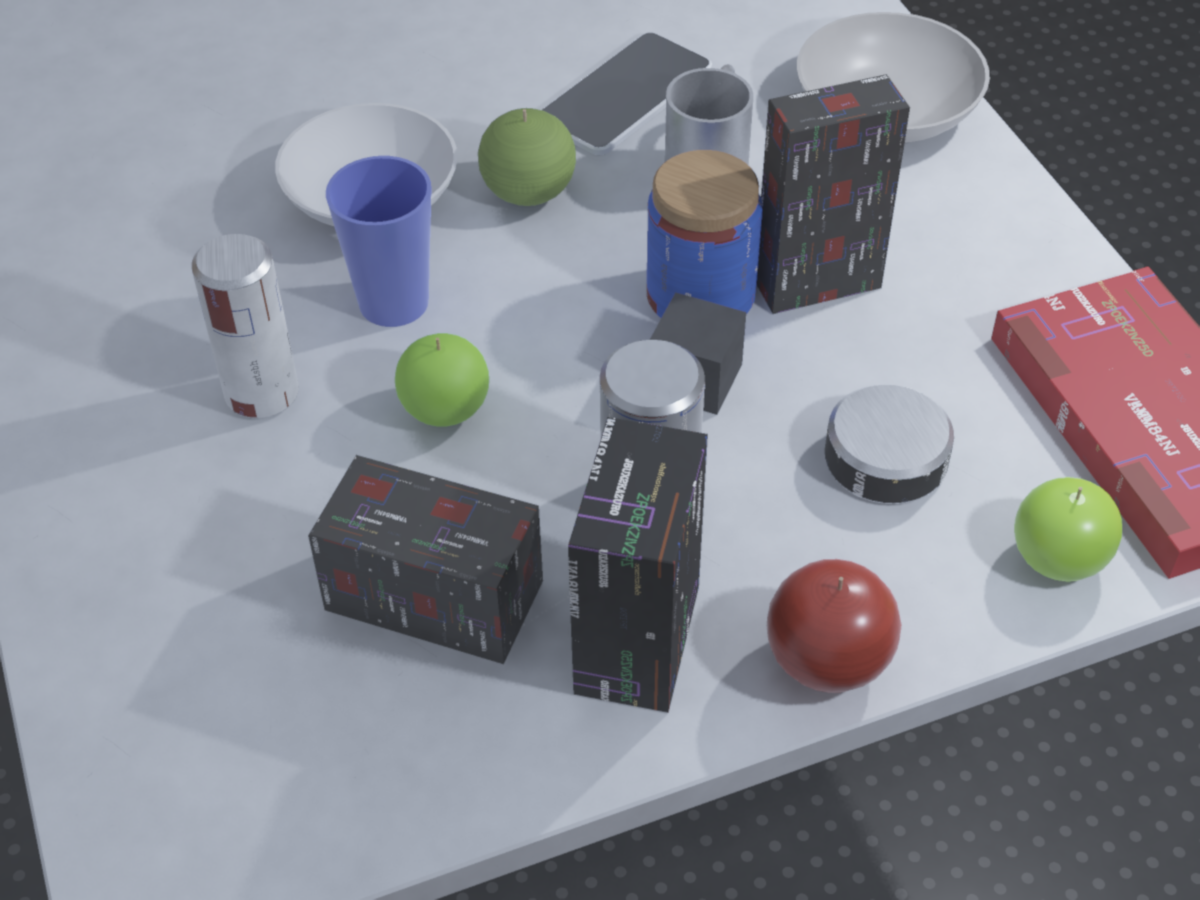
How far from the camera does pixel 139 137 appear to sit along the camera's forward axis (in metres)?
1.43

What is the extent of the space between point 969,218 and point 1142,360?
0.21m

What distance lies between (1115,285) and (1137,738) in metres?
0.70

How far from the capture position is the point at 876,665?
1036 millimetres

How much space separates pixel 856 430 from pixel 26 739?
1.862ft

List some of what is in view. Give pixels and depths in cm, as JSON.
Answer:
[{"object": "block", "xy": [707, 342], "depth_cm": 120.0}, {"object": "box", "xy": [428, 558], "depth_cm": 104.6}]

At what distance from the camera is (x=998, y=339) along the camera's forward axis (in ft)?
4.14

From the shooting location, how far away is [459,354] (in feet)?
3.90

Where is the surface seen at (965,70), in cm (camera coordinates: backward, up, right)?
(-144.2, 31.5, 30.4)

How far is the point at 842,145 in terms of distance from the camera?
118.6 centimetres

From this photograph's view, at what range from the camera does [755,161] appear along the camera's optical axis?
140.8cm

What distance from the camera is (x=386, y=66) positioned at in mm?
1494

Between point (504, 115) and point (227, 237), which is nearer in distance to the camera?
point (227, 237)

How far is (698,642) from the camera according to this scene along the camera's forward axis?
110.1cm

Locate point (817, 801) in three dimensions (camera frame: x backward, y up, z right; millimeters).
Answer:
(-1757, -356, 220)

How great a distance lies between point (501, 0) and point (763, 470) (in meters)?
0.59

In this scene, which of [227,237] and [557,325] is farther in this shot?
[557,325]

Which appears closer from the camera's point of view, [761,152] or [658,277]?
[658,277]
